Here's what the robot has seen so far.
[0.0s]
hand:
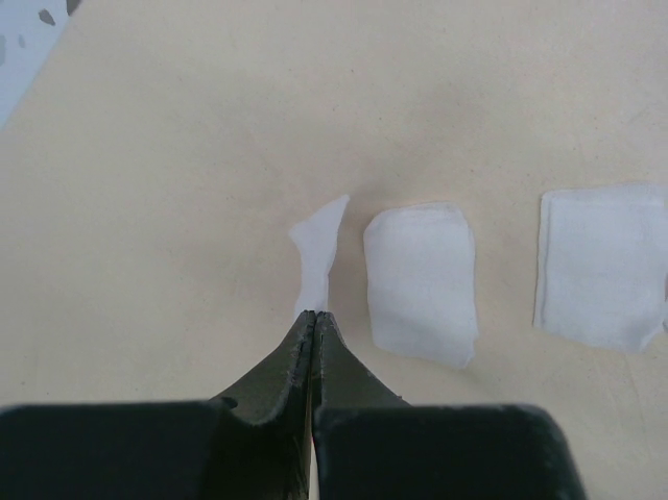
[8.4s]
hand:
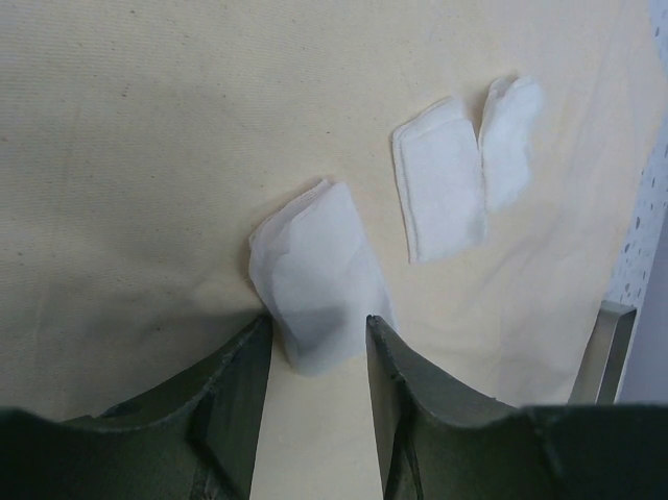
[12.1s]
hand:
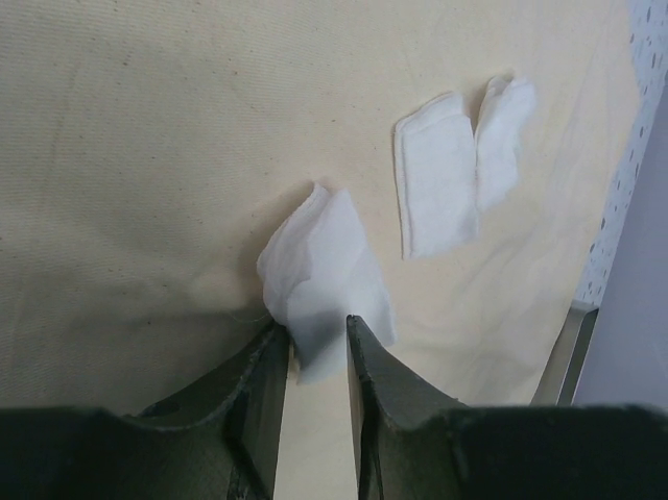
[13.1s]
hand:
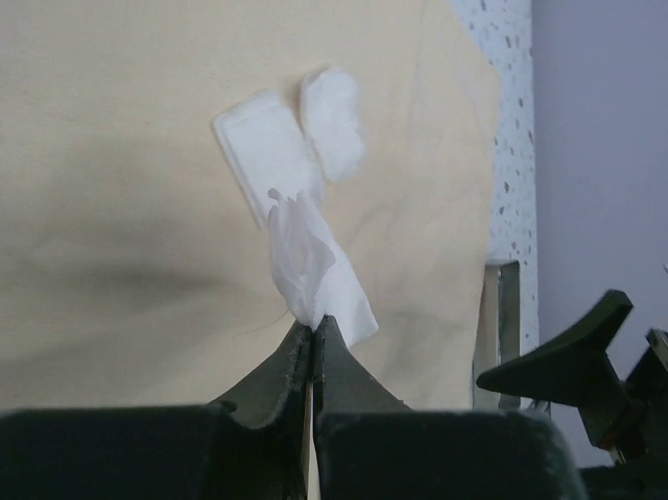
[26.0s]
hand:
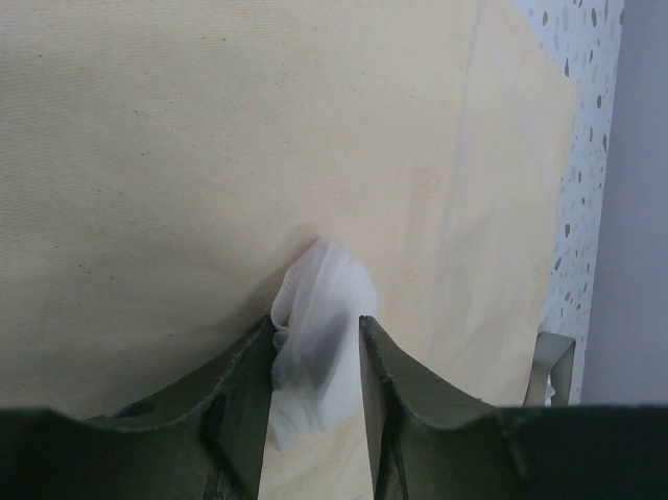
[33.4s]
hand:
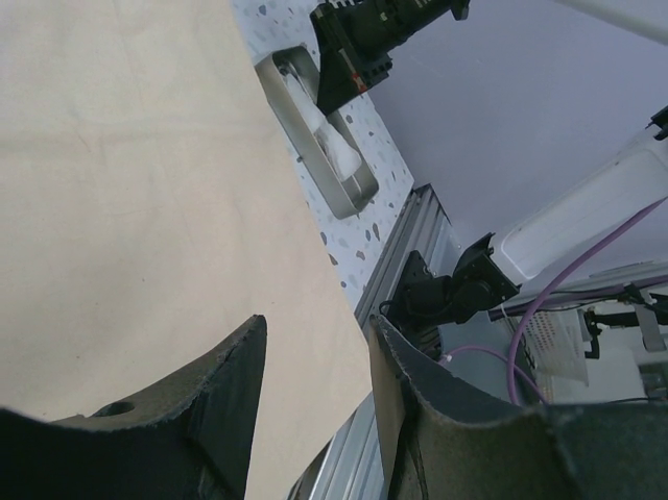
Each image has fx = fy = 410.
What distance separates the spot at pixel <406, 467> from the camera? It's about 7.5 cm away.
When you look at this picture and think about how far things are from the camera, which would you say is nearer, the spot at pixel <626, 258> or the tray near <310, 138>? The tray near <310, 138> is in front.
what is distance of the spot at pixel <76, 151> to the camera It's roughly 25.6 cm from the lens.
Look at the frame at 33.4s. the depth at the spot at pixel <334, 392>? Looks like 39.1 cm.
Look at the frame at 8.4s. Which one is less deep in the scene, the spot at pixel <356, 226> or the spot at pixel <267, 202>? The spot at pixel <267, 202>, I think.
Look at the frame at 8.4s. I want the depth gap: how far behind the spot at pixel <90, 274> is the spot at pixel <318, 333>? Approximately 5.4 cm.
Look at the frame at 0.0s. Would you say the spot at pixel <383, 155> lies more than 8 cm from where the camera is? yes
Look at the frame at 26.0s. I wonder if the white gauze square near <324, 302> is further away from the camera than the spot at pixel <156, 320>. yes
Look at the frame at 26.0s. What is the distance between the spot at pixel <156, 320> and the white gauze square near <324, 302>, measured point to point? Roughly 5.4 cm.
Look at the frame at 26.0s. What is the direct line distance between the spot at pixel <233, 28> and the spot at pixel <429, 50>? About 10.5 cm.
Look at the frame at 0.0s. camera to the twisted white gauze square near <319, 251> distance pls 20.8 cm or so.
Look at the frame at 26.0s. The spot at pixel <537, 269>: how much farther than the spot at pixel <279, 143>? The spot at pixel <537, 269> is 20.6 cm farther back.
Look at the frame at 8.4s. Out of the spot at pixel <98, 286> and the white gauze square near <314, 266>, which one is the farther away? The white gauze square near <314, 266> is farther.
